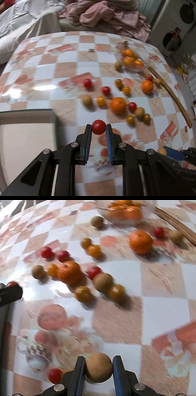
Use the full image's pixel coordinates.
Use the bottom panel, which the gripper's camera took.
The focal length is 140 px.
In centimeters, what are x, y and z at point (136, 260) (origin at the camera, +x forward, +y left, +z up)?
(21.1, -5.9, 6.0)

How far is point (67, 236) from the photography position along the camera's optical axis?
280 millimetres

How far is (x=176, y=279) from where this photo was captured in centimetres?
18.3

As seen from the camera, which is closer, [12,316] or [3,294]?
[3,294]

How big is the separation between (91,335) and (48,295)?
0.101 m

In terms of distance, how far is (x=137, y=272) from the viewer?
20.2cm

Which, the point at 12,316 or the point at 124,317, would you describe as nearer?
the point at 124,317

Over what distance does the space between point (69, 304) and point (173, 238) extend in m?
0.202

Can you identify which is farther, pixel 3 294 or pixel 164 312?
pixel 164 312

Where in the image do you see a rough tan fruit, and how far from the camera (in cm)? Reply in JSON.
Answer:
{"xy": [98, 367], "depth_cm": 10.0}

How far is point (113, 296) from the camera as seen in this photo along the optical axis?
17.7cm

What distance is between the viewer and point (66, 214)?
0.332 m

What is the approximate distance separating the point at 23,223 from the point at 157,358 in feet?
1.752

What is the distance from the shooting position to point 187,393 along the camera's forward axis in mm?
116

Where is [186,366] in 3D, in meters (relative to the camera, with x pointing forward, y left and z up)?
(0.132, -0.108, -0.077)

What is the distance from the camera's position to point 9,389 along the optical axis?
169 millimetres

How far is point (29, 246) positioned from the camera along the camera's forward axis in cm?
30.7

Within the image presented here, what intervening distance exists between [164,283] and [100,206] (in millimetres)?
209
